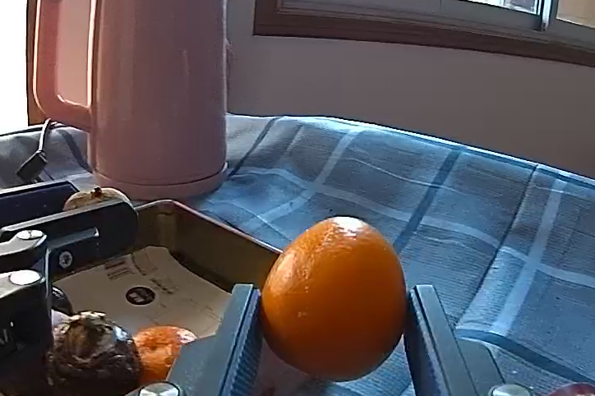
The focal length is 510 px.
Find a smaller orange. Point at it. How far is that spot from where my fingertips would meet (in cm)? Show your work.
Where the fingertips would meet: pixel (333, 307), depth: about 12.9 cm
Smaller orange: pixel (334, 290), depth: about 10.5 cm
Ahead = object depth - fingertip depth = 10.5 - 12.9 = -2.4 cm
Right of the fingertips: about 0.0 cm
Down from the fingertips: about -1.1 cm
Total distance = sqrt(ahead^2 + right^2 + down^2) = sqrt((-2.4)^2 + 0.0^2 + (-1.1)^2) = 2.6 cm
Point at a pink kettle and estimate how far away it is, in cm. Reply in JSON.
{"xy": [157, 75], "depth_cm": 41.9}
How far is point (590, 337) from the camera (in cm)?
28.3
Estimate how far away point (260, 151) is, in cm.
52.2
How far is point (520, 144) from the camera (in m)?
1.747
